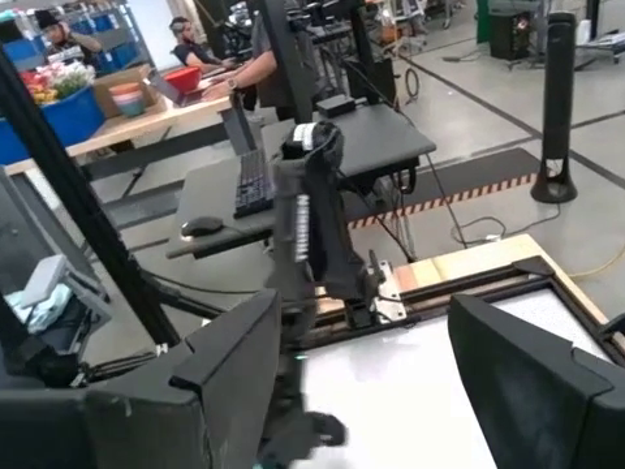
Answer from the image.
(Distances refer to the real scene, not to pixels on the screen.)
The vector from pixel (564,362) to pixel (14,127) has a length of 2.2 ft.
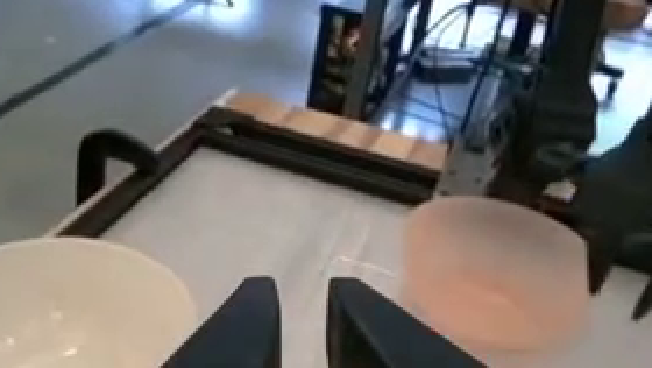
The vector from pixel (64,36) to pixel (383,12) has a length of 5.9 ft.
